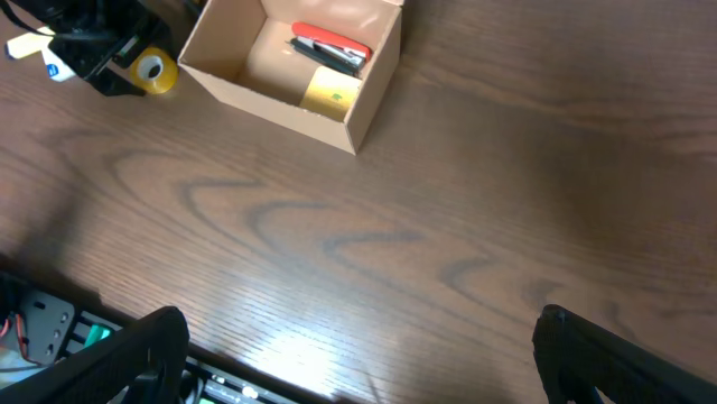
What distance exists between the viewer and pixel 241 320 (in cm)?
41.6

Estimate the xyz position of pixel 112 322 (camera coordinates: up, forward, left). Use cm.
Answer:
(-14.0, 41.4, 27.9)

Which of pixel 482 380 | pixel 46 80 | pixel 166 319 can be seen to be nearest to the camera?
pixel 166 319

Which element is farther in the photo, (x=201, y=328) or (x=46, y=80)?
(x=46, y=80)

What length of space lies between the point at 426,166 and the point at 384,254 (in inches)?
4.42

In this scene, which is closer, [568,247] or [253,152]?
[568,247]

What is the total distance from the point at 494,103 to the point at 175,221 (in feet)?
1.347

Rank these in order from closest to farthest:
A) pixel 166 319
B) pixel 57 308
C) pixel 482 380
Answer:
pixel 166 319 < pixel 482 380 < pixel 57 308

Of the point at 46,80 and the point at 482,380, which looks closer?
the point at 482,380

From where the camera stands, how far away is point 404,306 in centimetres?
40.1

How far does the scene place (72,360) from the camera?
0.068m

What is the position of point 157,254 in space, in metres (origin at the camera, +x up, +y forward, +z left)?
(-0.065, 0.438, 0.240)

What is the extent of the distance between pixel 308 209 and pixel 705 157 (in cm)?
44.6

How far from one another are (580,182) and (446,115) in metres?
0.168

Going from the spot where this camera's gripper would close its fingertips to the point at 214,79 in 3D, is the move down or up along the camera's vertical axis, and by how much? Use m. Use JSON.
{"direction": "up", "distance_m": 0.155}

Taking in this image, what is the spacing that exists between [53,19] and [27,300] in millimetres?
309

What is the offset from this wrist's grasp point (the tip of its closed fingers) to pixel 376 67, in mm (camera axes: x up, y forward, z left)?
(166, 266, -22)

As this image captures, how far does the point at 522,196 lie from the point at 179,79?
45.2 centimetres

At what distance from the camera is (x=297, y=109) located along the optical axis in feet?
1.174

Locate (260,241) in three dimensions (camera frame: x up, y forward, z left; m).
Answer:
(-0.049, 0.429, 0.112)

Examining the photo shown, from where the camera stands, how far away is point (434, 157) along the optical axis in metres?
0.426

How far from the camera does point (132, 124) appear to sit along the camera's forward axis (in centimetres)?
47.1

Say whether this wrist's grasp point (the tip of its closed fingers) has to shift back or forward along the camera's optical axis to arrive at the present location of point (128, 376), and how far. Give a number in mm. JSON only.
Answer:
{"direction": "back", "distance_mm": 18}

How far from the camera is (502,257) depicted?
1.313 ft

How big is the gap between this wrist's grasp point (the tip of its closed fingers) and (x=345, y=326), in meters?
0.326

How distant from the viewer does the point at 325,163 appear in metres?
0.437

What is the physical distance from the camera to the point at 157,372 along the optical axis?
8.7 cm
